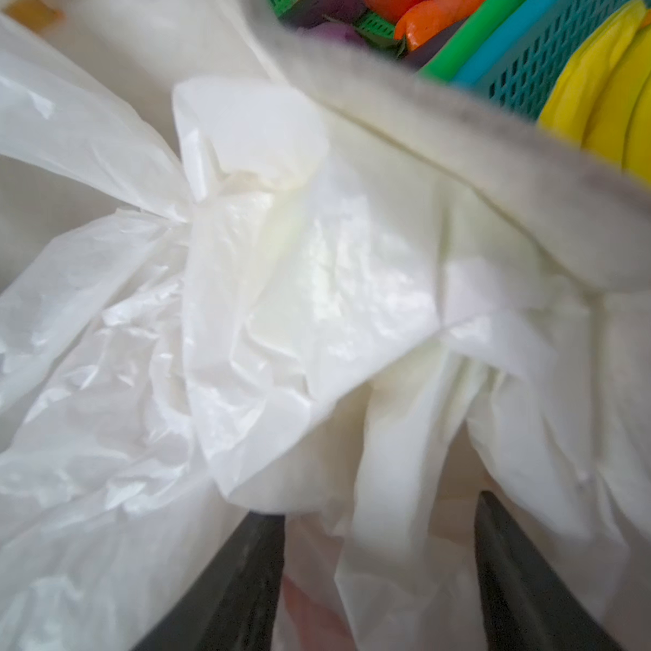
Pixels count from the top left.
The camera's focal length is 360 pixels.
Could you estimate how far the blue basket at <519, 55> is from the camera in centimetres? No need to be exact. Reply in plain English. Answer: Looks like 22 centimetres.
I'd like to know the vertical offset, gripper frame, from my fingers' line to the blue basket at <519, 55>. Measure in centimetres. No need to be exact. Reply in plain English. Answer: Just 12 centimetres up.
Which way to the blue basket at <519, 55> from the tool tip, left or right? Reply in plain English. Answer: Looks like right.
